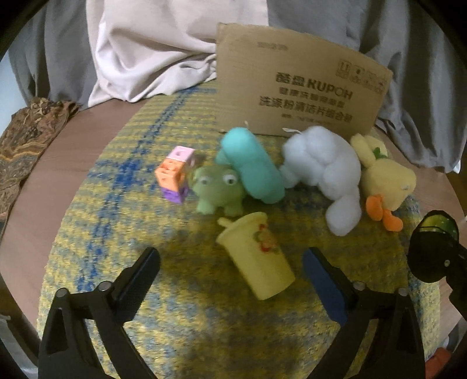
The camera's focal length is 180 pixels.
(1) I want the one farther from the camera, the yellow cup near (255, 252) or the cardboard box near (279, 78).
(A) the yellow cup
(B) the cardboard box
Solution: B
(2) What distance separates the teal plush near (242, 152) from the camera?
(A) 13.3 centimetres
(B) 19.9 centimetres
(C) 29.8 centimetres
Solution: A
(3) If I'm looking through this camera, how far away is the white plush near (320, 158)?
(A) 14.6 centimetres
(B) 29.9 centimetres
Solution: A
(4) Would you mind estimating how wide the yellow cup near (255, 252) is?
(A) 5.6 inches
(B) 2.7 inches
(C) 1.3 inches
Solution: C
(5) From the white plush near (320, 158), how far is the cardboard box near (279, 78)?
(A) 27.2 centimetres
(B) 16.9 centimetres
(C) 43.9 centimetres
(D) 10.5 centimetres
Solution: D
